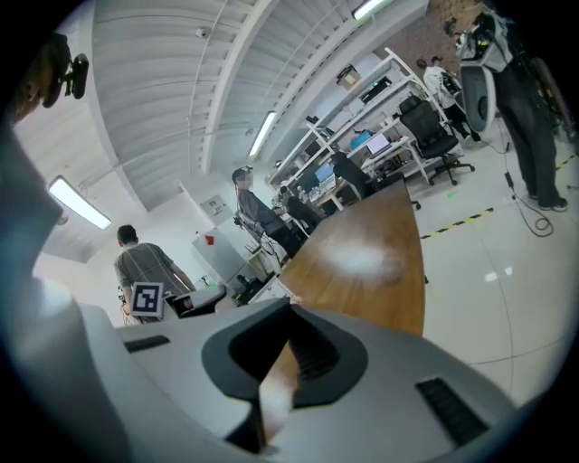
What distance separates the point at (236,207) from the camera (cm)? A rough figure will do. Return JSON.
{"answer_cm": 292}

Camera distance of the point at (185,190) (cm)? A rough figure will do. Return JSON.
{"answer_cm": 239}

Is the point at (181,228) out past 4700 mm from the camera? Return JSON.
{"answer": false}

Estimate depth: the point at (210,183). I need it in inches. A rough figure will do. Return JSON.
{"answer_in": 107}

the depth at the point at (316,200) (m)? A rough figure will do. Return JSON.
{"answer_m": 2.19}

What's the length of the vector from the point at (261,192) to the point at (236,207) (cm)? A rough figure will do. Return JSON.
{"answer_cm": 96}

